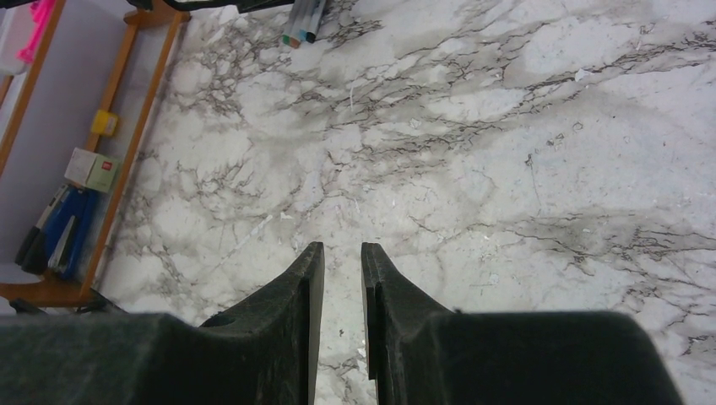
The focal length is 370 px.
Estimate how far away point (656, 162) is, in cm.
21.0
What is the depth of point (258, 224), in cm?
38.9
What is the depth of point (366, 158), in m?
0.33
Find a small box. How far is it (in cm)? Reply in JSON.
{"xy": [90, 170], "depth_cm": 56.8}
